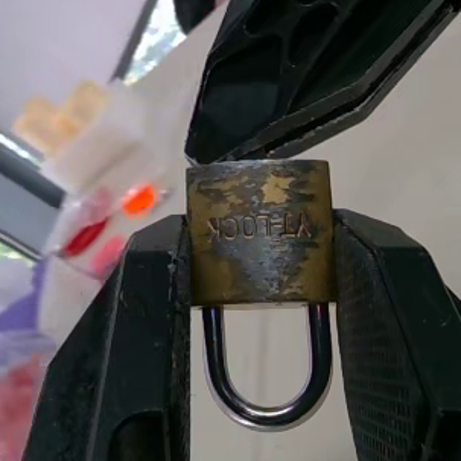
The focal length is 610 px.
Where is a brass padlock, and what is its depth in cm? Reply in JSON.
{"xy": [260, 219], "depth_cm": 9.5}
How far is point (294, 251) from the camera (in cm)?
9.4
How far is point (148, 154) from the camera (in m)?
0.63
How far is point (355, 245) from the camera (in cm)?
8.4
